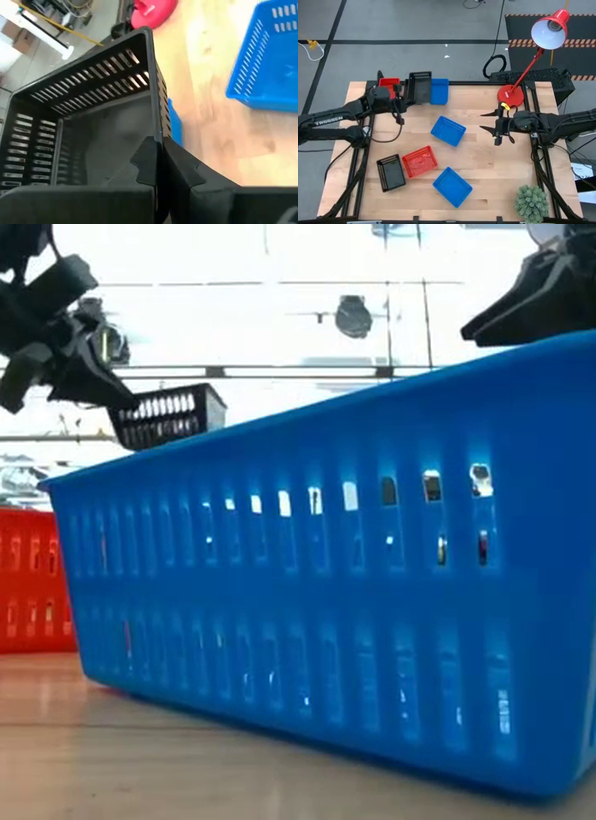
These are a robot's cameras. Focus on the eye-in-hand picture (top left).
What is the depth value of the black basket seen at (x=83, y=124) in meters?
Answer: Depth: 0.199 meters.
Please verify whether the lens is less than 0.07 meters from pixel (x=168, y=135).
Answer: No
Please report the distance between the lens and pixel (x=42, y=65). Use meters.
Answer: 3.894 meters, roughly.
